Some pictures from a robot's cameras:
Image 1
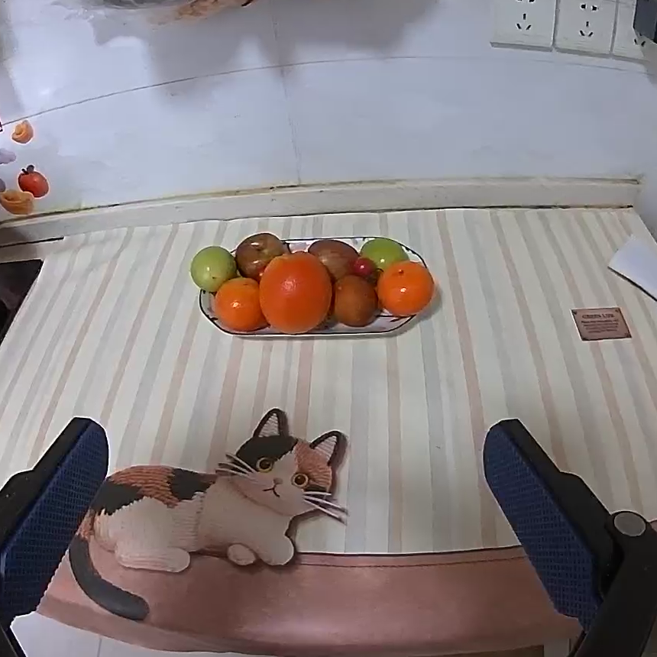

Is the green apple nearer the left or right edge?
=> left
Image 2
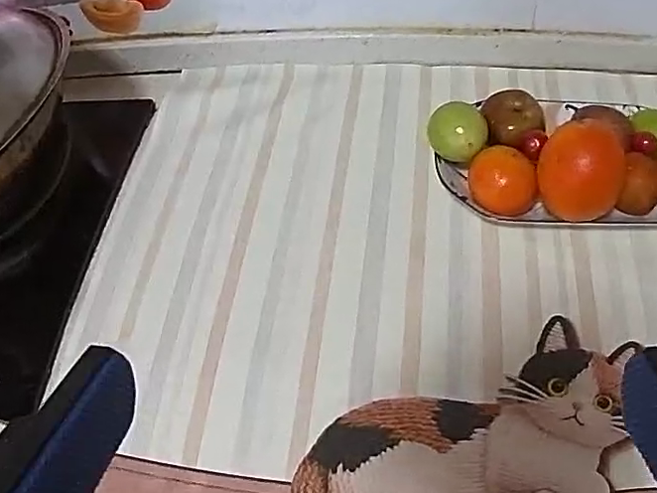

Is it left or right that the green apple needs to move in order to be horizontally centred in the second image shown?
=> left
